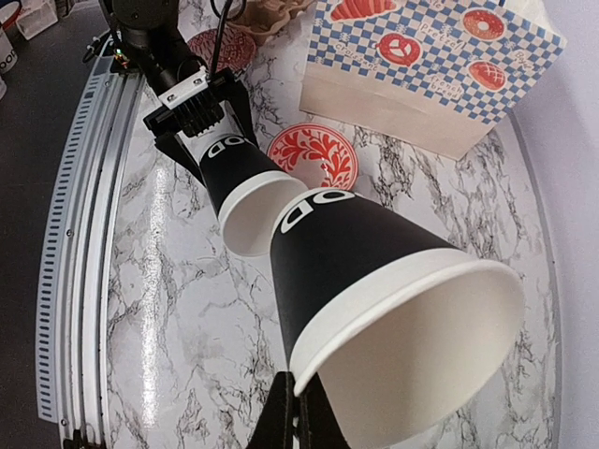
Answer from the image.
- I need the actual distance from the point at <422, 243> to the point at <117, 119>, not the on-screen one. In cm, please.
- roughly 52.0 cm
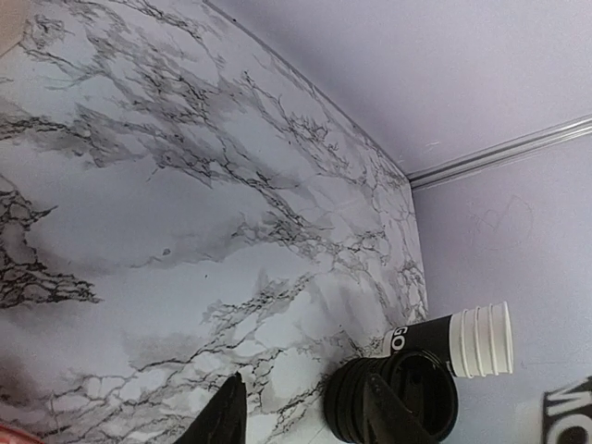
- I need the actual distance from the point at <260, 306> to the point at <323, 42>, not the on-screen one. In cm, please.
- roughly 35.5 cm
